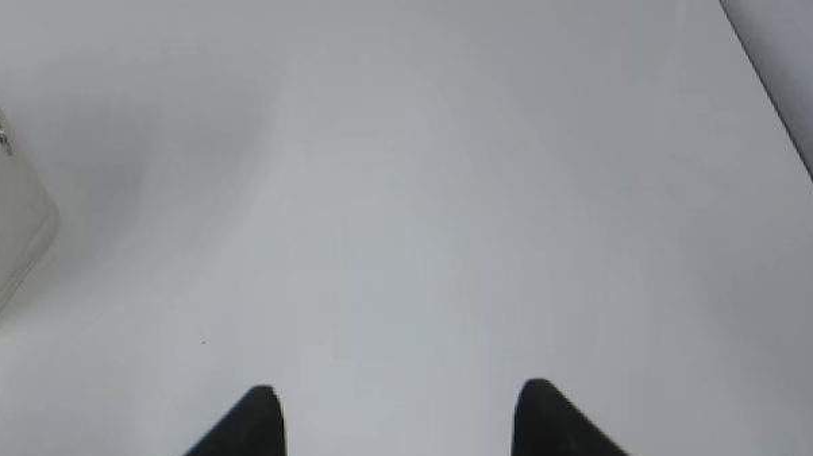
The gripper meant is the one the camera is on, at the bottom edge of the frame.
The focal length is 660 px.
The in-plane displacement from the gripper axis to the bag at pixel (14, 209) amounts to 22 centimeters to the left and 4 centimeters down.
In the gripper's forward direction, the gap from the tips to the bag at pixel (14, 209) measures 28 centimeters.
